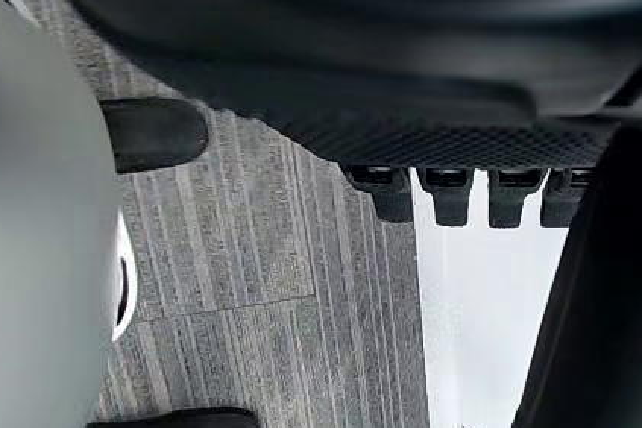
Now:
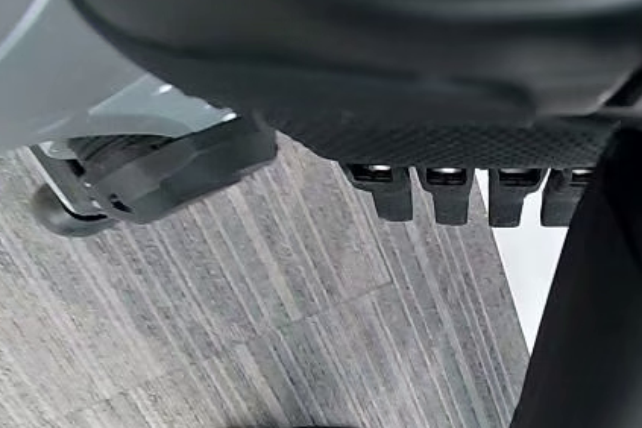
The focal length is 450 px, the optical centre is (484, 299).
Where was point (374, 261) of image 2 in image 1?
[302, 273]
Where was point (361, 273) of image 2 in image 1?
[287, 281]
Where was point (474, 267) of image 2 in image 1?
[394, 300]
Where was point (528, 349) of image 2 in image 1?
[427, 385]
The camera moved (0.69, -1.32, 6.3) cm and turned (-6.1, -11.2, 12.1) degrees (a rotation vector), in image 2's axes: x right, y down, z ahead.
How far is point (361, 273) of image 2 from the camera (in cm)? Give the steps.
In image 1: (287, 281)
Lens distortion: small
With the camera's turn undone = (287, 281) rotated by (6.1, 11.2, -12.1) degrees = (379, 266)
Disparity in x = 379 - 361 = 18 px
Pixels from centre = 379 - 484 = -105 px
Depth = (focal length · move right - pixels from centre · move ahead) / disparity = (450 · 0.69 - (-105) · 6.3) / 18 = (310.5 - (-661.5)) / 18 = 972 / 18 = 54.0 cm
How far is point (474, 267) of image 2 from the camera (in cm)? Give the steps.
In image 1: (394, 300)
Lens distortion: small
With the camera's turn undone = (394, 300) rotated by (6.1, 11.2, -12.1) degrees = (480, 262)
Disparity in x = 480 - 474 = 6 px, too small to triangulate
Estimated depth ≈ 58.2 cm
